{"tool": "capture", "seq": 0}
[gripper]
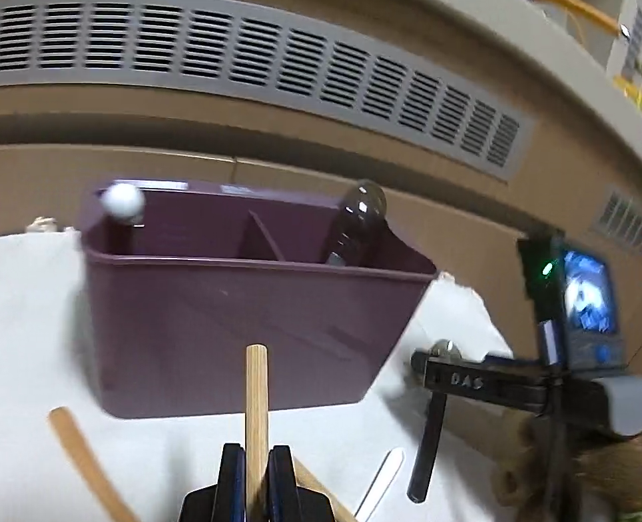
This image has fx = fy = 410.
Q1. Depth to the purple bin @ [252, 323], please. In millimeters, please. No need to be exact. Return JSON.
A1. {"answer_mm": 187}

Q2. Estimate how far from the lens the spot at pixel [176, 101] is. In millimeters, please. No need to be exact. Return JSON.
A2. {"answer_mm": 289}

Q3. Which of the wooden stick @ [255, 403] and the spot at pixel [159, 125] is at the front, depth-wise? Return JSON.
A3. {"answer": "wooden stick @ [255, 403]"}

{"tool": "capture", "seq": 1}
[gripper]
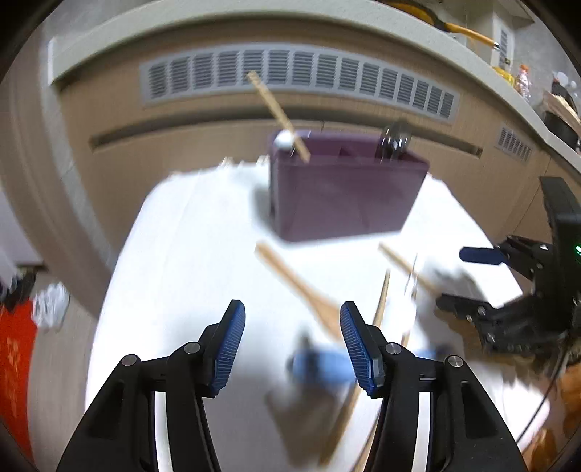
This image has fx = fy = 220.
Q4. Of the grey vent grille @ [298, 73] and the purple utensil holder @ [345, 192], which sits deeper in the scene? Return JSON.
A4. {"answer": "grey vent grille"}

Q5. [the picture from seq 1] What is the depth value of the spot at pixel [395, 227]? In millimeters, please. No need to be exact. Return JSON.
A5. {"answer_mm": 273}

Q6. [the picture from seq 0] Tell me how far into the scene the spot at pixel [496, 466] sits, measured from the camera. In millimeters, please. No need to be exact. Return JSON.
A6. {"answer_mm": 257}

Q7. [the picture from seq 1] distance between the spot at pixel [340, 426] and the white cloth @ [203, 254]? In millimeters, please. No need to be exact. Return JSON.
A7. {"answer_mm": 216}

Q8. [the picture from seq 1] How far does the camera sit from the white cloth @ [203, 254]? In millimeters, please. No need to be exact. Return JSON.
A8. {"answer_mm": 236}

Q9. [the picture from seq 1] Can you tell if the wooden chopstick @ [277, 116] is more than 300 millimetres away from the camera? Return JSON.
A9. {"answer": false}

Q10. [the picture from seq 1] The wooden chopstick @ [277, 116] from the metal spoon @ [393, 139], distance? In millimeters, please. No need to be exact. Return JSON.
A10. {"answer_mm": 150}

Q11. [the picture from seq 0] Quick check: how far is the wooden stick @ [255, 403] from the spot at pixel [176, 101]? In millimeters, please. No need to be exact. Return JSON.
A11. {"answer_mm": 262}

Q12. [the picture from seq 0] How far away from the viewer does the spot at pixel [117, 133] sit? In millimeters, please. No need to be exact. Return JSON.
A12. {"answer_mm": 291}

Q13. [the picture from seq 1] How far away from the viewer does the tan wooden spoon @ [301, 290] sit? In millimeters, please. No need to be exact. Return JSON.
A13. {"answer_mm": 213}

